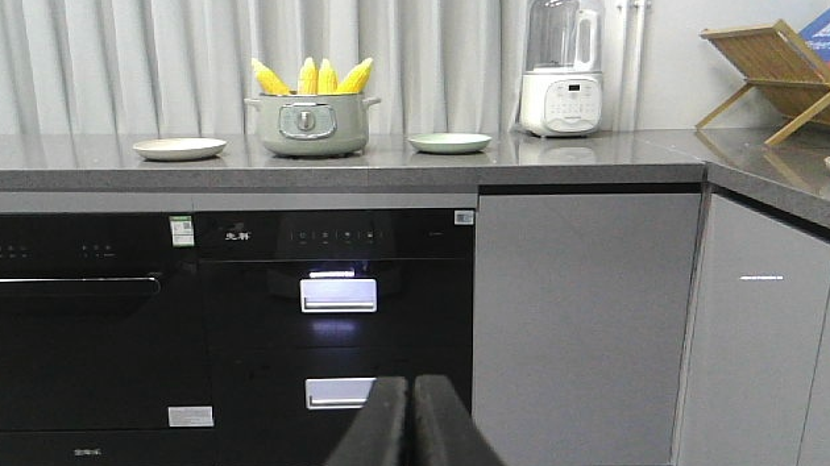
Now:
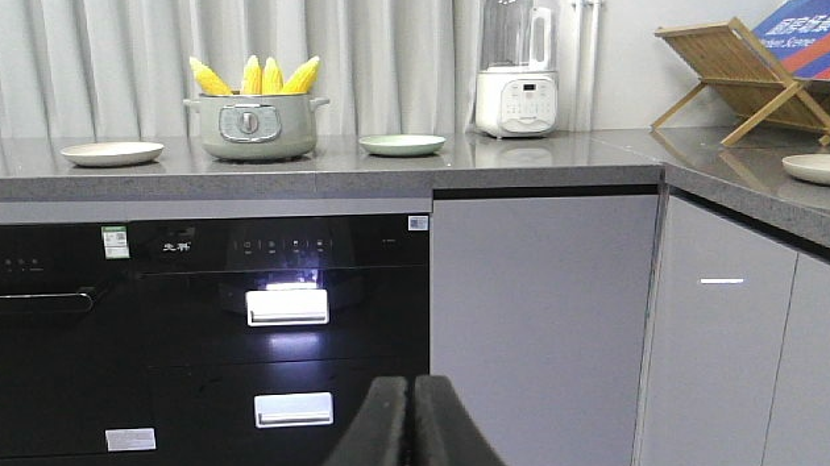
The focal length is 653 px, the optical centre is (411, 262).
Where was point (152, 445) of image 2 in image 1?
[210, 422]
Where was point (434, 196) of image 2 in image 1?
[480, 192]
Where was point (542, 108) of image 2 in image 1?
[586, 108]
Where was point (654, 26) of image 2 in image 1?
[699, 28]
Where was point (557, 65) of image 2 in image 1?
[602, 66]
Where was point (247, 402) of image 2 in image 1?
[298, 384]
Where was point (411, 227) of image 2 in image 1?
[457, 221]
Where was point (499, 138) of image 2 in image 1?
[543, 138]
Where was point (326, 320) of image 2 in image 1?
[374, 308]
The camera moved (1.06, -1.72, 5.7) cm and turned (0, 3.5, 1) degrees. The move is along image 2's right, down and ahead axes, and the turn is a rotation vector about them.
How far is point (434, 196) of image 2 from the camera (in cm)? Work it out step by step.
Match in image 1: (480, 192)
Lens distortion: small
With the camera's turn undone = (480, 192) rotated by (0, -3.5, -1) degrees = (439, 191)
Shift in x = 439 − 434 = 5 px, too small to triangulate
Depth ≈ 127.4 cm
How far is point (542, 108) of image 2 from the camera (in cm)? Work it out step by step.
Match in image 1: (586, 108)
Lens distortion: small
With the camera's turn undone = (586, 108) rotated by (0, -3.5, -1) degrees = (541, 108)
Shift in x = 541 − 542 = -1 px, too small to triangulate
Depth ≈ 164.0 cm
